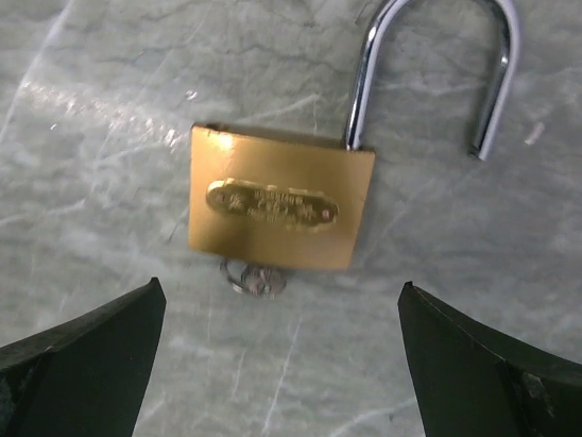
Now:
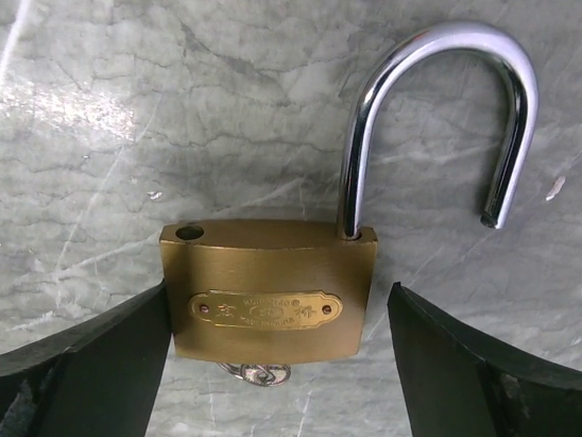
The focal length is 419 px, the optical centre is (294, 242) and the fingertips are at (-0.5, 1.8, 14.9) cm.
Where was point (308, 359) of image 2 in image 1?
[304, 268]
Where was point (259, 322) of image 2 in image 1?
[265, 217]
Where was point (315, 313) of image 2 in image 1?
[315, 215]
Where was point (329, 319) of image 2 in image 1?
[327, 225]
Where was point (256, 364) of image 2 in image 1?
[257, 268]
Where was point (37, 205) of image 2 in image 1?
[93, 93]
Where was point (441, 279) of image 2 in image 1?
[429, 212]
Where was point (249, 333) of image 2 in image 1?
[255, 227]
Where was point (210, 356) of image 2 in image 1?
[217, 249]
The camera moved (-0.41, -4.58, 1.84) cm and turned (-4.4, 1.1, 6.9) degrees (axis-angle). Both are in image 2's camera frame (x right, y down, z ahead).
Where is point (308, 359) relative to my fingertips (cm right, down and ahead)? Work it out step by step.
Match in image 1: (304, 268)
Lens distortion: small
Without the rotation = (304, 268) rotated by (4.4, -1.1, -6.9) degrees = (297, 235)
Parallax in y = 235 - 359 = -124 px
Pixels from centre = 235 - 242 = -7 px
Depth = (focal length * move down - pixels from centre * move ahead) / parallax = (419 * (-4.58) - (-7) * 1.84) / (-124) = (-1919.02 - (-12.88)) / (-124) = -1906.14 / (-124) = 15.4 cm
Right of the camera = (x - centre x) * depth / focal length = (308 - 294) * 15.4 / 419 = 0.5 cm
Down from the camera = (y - centre y) * depth / focal length = (359 - 242) * 15.4 / 419 = 4.3 cm
From the fingertips = (right, down, depth) - fingertips = (0.5, 4.3, 15.4) - (-0.5, 1.8, 14.9) = (1.0, 2.5, 0.5) cm
Would the fingertips close on that exact spot? no
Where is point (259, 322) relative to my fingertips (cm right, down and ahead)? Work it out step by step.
Match in image 1: (265, 217)
Lens distortion: small
Without the rotation = (265, 217) rotated by (4.4, -1.1, -6.9) degrees = (252, 189)
Parallax in y = 189 - 322 = -133 px
Pixels from centre = 189 - 242 = -53 px
Depth = (focal length * move down - pixels from centre * move ahead) / parallax = (419 * (-4.58) - (-53) * 1.84) / (-133) = (-1919.02 - (-97.52)) / (-133) = -1821.5 / (-133) = 13.7 cm
Right of the camera = (x - centre x) * depth / focal length = (259 - 294) * 13.7 / 419 = -1.1 cm
Down from the camera = (y - centre y) * depth / focal length = (322 - 242) * 13.7 / 419 = 2.6 cm
From the fingertips = (right, down, depth) - fingertips = (-1.1, 2.6, 13.7) - (-0.5, 1.8, 14.9) = (-0.6, 0.8, -1.2) cm
Would the fingertips close on that exact spot? yes
